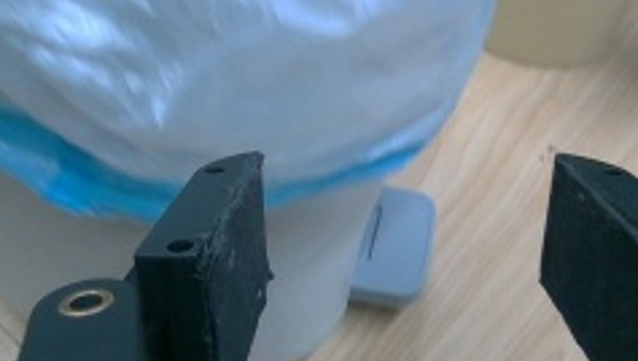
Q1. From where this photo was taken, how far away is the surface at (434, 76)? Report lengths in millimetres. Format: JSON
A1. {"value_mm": 152}

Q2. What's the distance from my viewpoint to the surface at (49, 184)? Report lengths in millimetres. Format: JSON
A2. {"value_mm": 146}

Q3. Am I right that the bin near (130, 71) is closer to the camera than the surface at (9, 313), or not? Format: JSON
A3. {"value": true}

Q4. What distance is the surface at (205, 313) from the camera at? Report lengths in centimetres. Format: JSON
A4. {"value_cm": 8.0}

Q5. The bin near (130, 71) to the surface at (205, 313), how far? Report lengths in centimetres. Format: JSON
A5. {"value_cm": 6.7}

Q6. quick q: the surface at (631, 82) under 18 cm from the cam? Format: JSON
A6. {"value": false}

